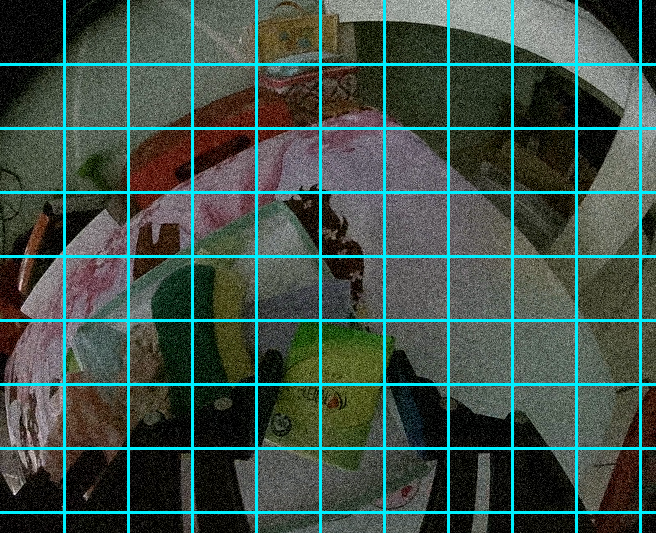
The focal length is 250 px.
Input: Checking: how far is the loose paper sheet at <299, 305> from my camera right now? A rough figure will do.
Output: It's 0.15 metres away.
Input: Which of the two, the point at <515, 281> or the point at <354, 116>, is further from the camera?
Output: The point at <354, 116>, I'd say.
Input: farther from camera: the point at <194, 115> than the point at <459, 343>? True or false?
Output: true
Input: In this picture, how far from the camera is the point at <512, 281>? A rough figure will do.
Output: 0.18 metres.
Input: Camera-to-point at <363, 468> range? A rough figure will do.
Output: Close to 0.13 metres.
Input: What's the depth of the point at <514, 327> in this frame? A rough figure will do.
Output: Roughly 0.16 metres.
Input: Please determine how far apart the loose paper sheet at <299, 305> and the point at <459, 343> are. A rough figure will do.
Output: The distance is about 0.12 metres.
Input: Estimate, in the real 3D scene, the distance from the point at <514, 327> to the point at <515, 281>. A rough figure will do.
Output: The distance is about 0.05 metres.
